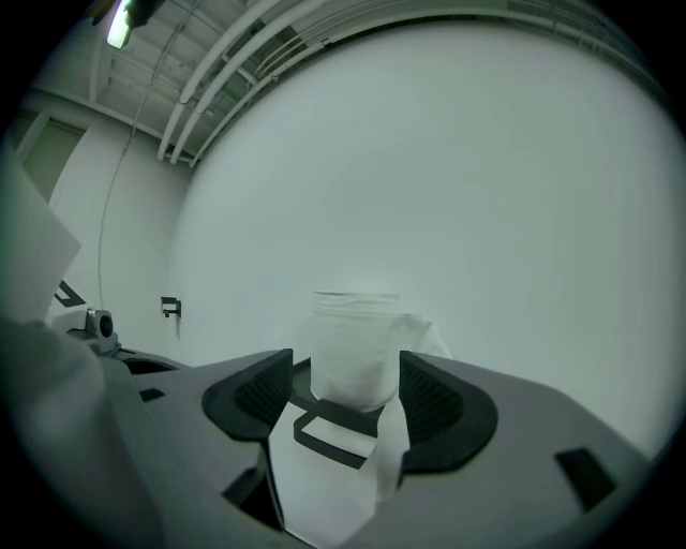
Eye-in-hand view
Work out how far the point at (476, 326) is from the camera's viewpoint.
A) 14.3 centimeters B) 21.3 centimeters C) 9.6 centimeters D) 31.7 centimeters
A
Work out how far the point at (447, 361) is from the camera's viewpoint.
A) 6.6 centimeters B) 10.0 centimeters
A
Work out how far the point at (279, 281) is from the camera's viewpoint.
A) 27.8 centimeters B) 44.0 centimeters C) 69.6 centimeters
A
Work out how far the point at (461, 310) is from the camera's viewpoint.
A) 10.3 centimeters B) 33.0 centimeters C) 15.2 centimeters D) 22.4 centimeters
C
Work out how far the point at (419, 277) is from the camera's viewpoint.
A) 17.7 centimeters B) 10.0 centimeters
A
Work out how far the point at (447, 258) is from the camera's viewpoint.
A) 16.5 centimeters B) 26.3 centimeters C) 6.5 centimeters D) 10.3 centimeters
A
